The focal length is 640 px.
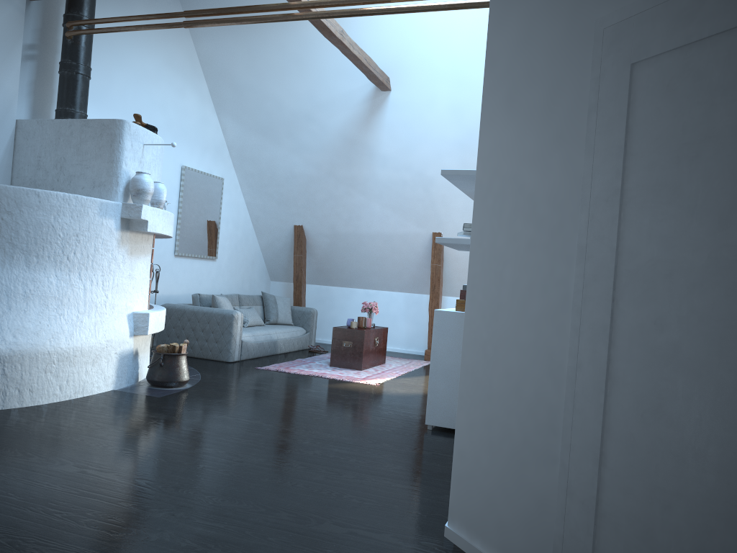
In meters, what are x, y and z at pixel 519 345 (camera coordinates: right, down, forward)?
(0.59, 0.27, 2.48)

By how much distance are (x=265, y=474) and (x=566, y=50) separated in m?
2.58

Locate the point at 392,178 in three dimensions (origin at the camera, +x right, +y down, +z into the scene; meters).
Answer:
(0.33, -1.35, 8.84)

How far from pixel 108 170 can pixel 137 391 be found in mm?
1912

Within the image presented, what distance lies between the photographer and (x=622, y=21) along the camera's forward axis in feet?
6.91

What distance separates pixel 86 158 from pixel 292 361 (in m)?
3.55

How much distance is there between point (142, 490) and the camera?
309 cm

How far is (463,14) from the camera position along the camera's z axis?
714 cm

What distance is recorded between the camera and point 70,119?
562cm

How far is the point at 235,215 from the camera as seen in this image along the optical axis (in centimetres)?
976

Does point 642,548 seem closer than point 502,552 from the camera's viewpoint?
Yes

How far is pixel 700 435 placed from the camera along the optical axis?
68.4 inches

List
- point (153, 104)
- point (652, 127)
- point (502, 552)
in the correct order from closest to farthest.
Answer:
point (652, 127) → point (502, 552) → point (153, 104)

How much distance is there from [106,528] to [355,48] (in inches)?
217

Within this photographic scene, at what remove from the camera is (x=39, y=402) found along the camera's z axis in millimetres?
4663

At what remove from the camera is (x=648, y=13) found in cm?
201

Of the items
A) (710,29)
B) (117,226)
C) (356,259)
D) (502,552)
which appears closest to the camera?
(710,29)

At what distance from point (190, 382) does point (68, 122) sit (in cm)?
259

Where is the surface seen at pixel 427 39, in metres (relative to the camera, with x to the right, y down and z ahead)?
(0.69, -2.77, 7.45)

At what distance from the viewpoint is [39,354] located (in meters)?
4.64

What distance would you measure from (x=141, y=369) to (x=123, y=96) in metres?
3.31

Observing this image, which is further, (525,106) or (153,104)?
(153,104)
